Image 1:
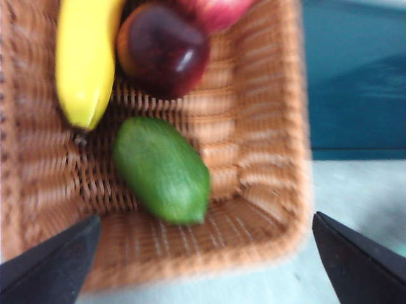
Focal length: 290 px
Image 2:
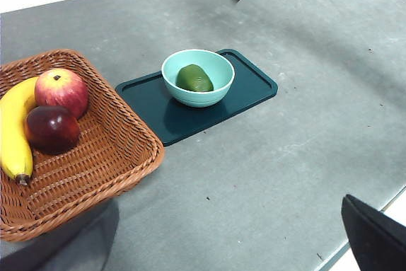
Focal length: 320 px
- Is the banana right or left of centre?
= left
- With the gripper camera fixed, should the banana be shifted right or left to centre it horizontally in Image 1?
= right
